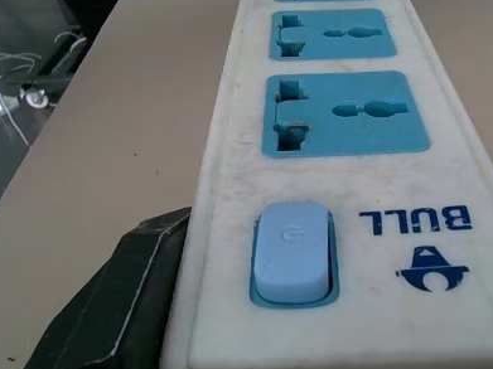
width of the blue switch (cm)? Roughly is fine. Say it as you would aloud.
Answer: one centimetre
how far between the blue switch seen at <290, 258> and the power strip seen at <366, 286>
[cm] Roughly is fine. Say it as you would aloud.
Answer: one centimetre
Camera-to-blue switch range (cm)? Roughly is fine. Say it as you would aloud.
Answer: seven centimetres
